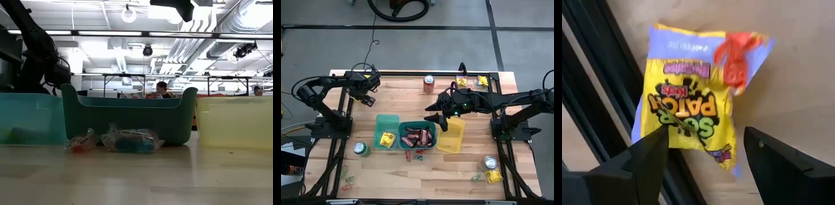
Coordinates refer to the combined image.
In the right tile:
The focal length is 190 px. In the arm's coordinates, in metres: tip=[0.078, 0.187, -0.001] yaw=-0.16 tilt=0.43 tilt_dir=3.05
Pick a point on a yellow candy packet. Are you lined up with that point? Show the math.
Yellow candy packet: at (696, 102)
Going straight down, the gripper lands at: (708, 136)
Error right in the picture ≈ -0.002 m
Error up in the picture ≈ 0.026 m
Picture right, in the arm's axes = (cos(yaw), sin(yaw)) = (cos(-0.16), sin(-0.16)) = (0.987, -0.159)
Picture up, in the arm's axes = (-sin(yaw), cos(yaw)) = (0.159, 0.987)
Move = error right × picture right + error up × picture up = -0.002 × (0.987, -0.159) + 0.026 × (0.159, 0.987) = (0.002, 0.026) m
Goal = tip + move = (0.078, 0.187) + (0.002, 0.026) = (0.080, 0.213) m
Distance to move = √(0.002² + 0.026²) = 0.026 m
Lined up (within 0.02 m)? 0.026 ≥ 0.02, so no
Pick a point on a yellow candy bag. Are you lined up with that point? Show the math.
Yellow candy bag: at (739, 51)
Going straight down, the gripper lands at: (708, 136)
Error right in the picture ≈ 0.015 m
Error up in the picture ≈ 0.050 m
Picture right, in the arm's axes = (cos(yaw), sin(yaw)) = (cos(-0.16), sin(-0.16)) = (0.987, -0.159)
Picture up, in the arm's axes = (-sin(yaw), cos(yaw)) = (0.159, 0.987)
Move = error right × picture right + error up × picture up = 0.015 × (0.987, -0.159) + 0.050 × (0.159, 0.987) = (0.023, 0.047) m
Goal = tip + move = (0.078, 0.187) + (0.023, 0.047) = (0.101, 0.234) m
Distance to move = √(0.023² + 0.047²) = 0.052 m
Lined up (within 0.02 m)? 0.052 ≥ 0.02, so no
